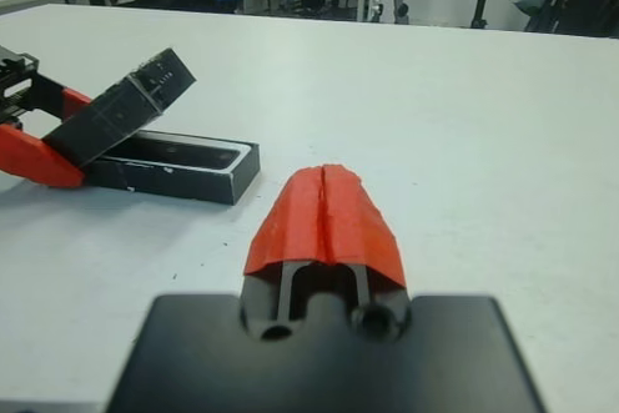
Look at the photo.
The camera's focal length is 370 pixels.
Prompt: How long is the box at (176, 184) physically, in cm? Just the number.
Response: 9.5

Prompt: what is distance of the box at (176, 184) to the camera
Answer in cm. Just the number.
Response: 22.9

